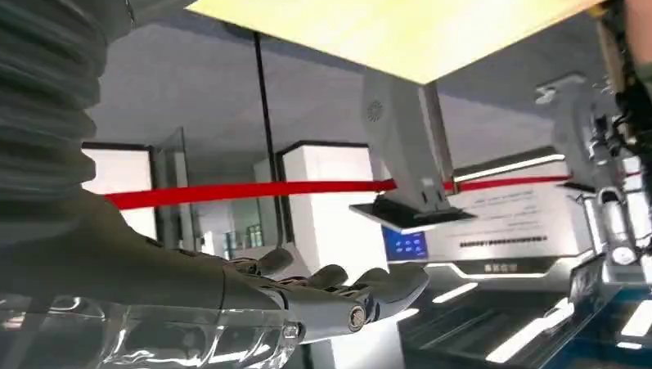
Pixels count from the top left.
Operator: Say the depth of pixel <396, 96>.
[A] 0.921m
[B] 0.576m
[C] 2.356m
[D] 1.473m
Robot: D
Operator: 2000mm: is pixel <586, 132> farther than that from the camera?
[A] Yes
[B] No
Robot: A
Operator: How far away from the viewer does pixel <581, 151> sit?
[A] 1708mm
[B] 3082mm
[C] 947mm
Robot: B
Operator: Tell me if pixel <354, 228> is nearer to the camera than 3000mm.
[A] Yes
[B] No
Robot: B
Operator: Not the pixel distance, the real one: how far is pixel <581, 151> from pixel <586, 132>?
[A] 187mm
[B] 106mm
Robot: A
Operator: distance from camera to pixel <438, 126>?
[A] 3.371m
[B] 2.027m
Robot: B
